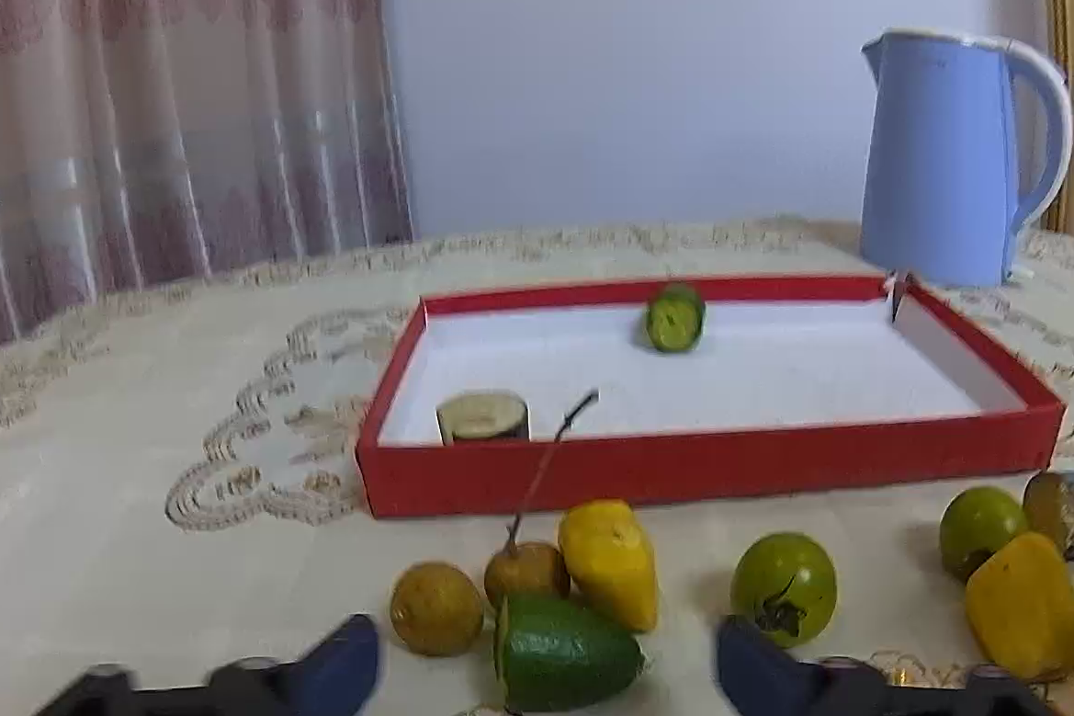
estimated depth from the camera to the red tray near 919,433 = 25 cm
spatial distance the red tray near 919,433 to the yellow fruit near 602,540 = 15 cm
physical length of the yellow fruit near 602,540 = 4 cm
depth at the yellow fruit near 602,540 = 20 cm
